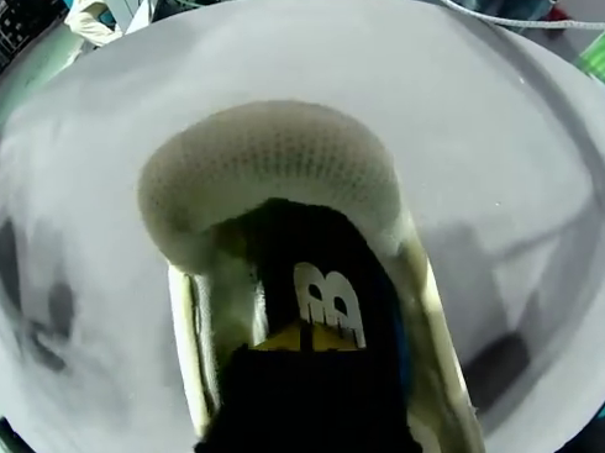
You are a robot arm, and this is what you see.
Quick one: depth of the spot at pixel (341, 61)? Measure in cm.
The distance from the camera to the spot at pixel (341, 61) comes out to 17.4 cm.
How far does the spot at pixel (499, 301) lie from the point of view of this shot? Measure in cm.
The picture puts the spot at pixel (499, 301) at a depth of 14.0 cm.
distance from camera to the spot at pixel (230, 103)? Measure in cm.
Measured from the camera, the spot at pixel (230, 103) is 16.4 cm away.
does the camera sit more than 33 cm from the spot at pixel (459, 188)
No.
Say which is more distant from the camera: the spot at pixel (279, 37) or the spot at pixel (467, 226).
Out of the spot at pixel (279, 37) and the spot at pixel (467, 226), the one further from the camera is the spot at pixel (279, 37).
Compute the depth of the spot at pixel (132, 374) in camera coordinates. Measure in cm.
The estimated depth of the spot at pixel (132, 374) from the camera is 12.7 cm.
